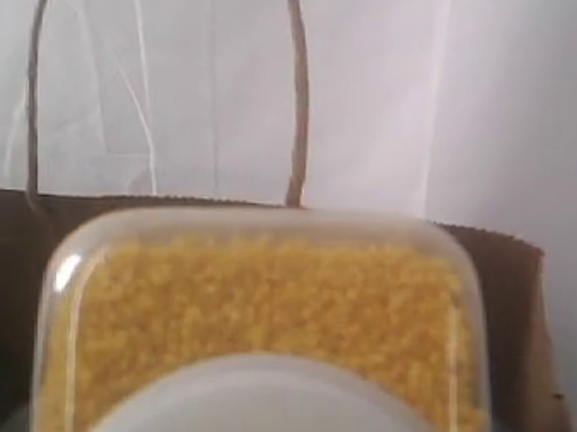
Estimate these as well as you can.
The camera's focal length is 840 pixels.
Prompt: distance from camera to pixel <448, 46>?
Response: Around 48.6 centimeters.

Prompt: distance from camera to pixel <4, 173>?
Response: Around 71.9 centimeters.

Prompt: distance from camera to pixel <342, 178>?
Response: Around 57.1 centimeters.

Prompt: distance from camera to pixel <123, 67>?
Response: Around 60.9 centimeters.

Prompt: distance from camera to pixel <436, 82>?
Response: Around 50.4 centimeters.

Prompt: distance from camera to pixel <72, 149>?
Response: Around 67.1 centimeters.

